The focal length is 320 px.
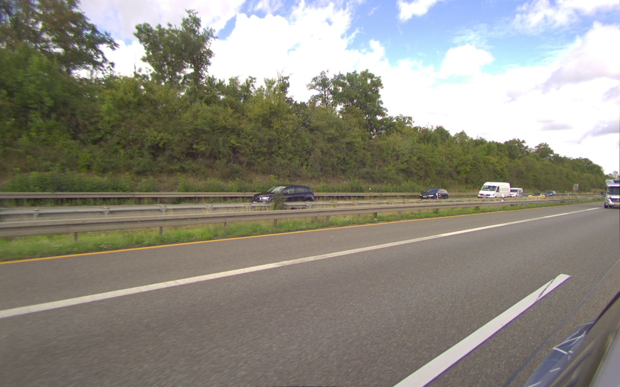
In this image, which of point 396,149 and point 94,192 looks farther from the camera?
point 396,149

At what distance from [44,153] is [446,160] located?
2146 inches

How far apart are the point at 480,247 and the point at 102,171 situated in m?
22.8

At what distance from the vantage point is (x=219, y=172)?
26939 millimetres

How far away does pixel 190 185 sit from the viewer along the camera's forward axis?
76.3 ft

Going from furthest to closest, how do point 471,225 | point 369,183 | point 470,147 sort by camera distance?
1. point 470,147
2. point 369,183
3. point 471,225

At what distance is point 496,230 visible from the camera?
11.8 metres

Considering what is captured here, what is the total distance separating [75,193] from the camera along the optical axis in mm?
18480

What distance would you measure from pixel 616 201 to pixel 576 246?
3065cm

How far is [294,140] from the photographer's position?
3484 centimetres

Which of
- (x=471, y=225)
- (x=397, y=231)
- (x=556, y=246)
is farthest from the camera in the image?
(x=471, y=225)

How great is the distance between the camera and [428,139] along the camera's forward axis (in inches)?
2525

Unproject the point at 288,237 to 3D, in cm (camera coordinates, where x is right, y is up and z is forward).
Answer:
(-54, -144, 996)

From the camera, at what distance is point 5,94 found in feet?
69.0

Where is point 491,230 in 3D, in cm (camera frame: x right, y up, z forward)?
(688, -146, 1187)

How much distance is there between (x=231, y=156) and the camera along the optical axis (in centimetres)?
2837

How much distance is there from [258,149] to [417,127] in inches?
1773

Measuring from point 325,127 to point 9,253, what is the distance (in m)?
33.0

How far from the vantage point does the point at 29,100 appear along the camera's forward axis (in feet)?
67.3

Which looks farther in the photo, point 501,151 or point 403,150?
point 501,151

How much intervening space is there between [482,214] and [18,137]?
97.0 feet

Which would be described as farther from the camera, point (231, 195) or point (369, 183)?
point (369, 183)

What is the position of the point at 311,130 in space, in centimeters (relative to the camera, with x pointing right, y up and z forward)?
(71, 773, 4361)
